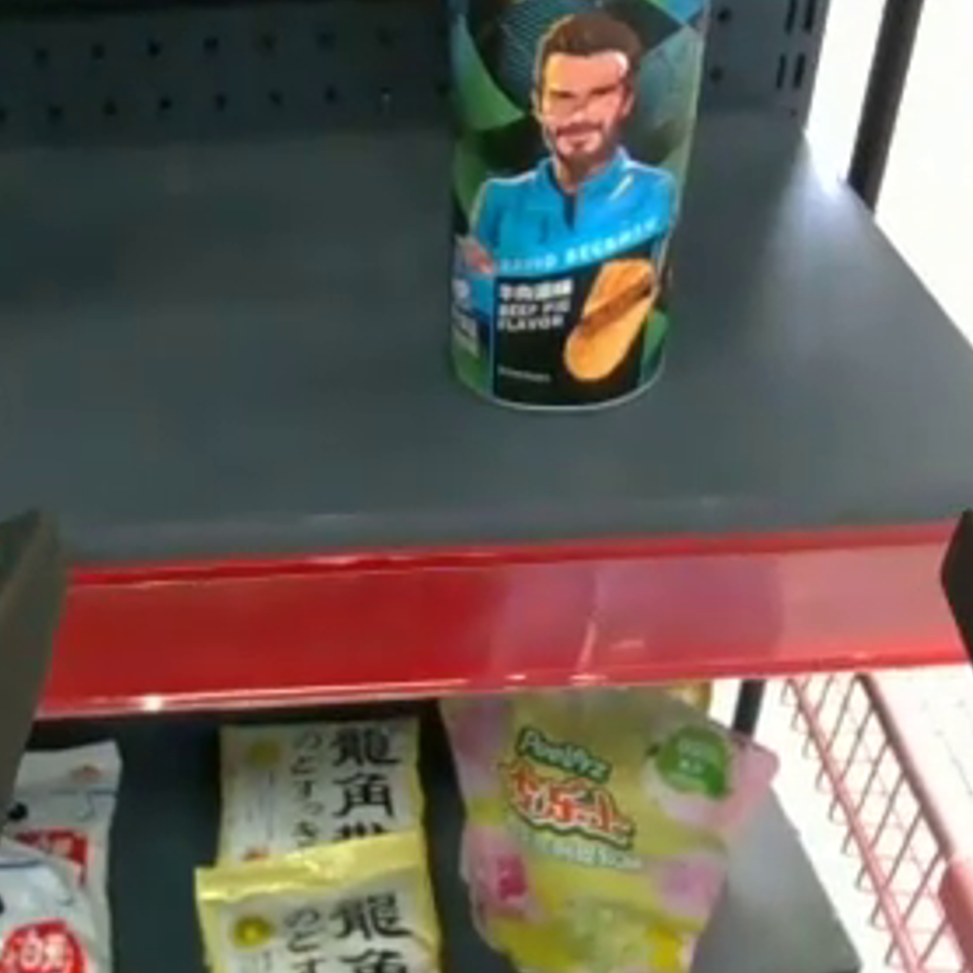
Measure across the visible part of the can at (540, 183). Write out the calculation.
Physical span ≈ 6.0 cm
Opposite edges: (453, 183), (680, 183)
Span in the image = 680 - 453 = 227 px
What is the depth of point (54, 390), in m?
0.363
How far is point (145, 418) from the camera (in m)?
0.350
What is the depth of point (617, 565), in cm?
31.1
